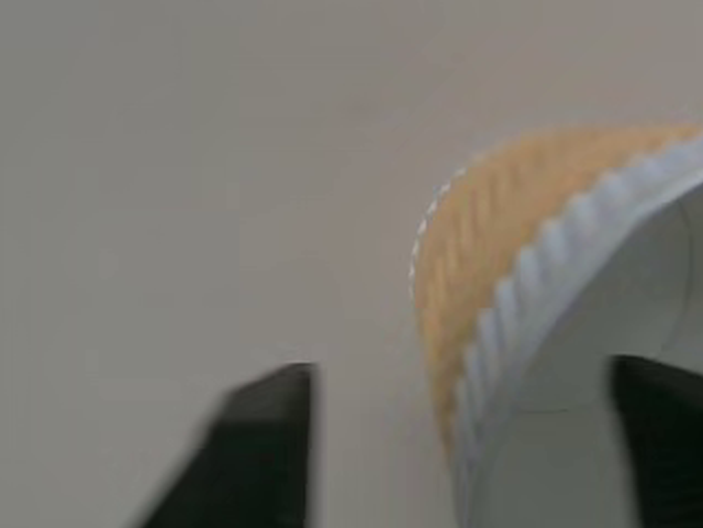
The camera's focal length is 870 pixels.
Operator: Quick one: depth of the spot at (302, 249)?
Robot: 17.0cm
Operator: Which of these is closer to the viewer: the spot at (150, 518) or the spot at (161, 150)?
Robot: the spot at (150, 518)
Operator: camera to the spot at (666, 58) distance pls
Robot: 16.9cm
Operator: What's the camera's distance to the spot at (365, 170)?
Robot: 16.7cm
Operator: Okay, the spot at (253, 504) versus the spot at (367, 117): which one's closer to the camera?
Robot: the spot at (253, 504)
Operator: How far is the spot at (367, 117) located from the spot at (253, 504)?
Robot: 10.6cm
Operator: Measure how far the spot at (302, 249) and the spot at (666, 58) are from each other.
Robot: 8.1cm
